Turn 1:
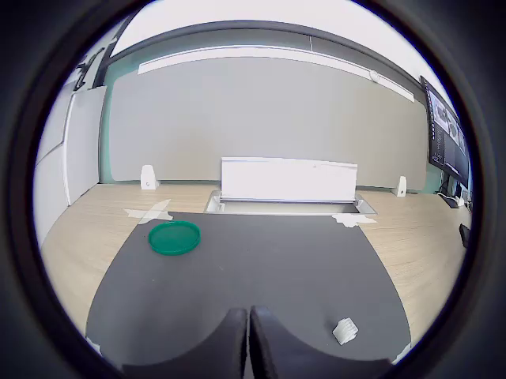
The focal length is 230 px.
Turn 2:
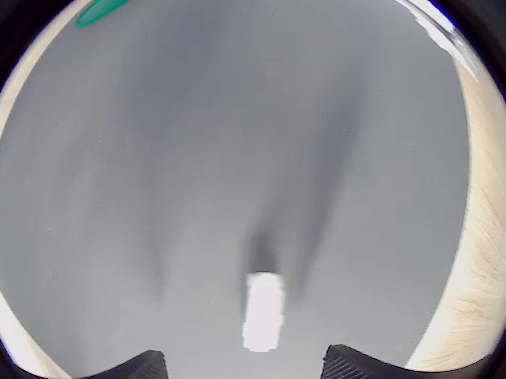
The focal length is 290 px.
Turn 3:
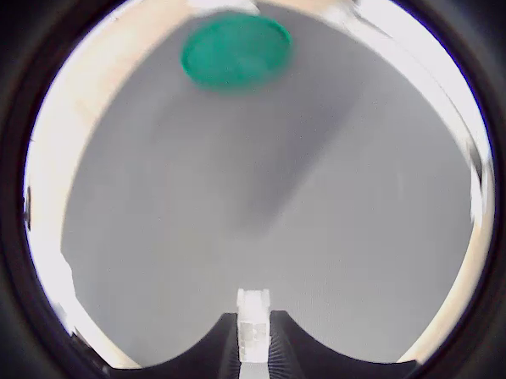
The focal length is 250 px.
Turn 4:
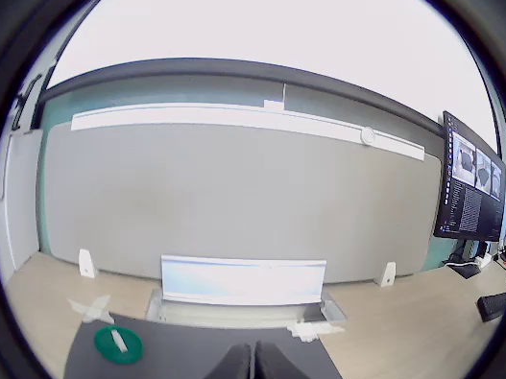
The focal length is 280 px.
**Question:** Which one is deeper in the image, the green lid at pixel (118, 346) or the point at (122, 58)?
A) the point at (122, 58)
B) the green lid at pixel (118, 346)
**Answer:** A

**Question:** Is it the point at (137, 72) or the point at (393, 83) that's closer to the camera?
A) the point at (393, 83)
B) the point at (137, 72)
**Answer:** B

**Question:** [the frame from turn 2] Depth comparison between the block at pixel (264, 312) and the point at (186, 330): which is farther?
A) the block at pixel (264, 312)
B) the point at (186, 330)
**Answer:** B

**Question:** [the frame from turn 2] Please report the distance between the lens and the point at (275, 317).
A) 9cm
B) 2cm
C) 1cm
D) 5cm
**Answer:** A

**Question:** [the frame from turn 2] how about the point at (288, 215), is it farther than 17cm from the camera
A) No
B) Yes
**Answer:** A

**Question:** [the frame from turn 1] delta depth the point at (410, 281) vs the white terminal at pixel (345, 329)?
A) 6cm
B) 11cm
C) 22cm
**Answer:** A

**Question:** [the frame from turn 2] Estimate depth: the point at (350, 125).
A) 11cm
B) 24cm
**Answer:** A

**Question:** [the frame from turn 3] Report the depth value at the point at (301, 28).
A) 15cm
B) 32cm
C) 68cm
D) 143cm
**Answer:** A

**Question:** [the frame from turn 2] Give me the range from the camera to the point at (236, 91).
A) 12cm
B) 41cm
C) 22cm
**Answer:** A

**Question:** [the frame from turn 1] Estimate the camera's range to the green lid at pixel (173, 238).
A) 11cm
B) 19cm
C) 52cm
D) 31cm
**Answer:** D

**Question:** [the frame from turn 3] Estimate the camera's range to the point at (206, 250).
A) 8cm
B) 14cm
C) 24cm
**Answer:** B

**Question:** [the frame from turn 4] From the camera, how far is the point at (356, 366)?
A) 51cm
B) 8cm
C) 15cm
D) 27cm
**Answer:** D

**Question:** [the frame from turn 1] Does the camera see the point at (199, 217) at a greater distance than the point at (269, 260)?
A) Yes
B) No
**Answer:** A

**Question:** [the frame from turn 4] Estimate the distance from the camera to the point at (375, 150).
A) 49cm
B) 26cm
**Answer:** A

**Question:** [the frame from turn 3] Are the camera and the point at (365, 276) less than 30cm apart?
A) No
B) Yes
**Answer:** B

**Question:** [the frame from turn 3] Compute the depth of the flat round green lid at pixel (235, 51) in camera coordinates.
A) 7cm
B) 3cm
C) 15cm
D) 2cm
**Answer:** C

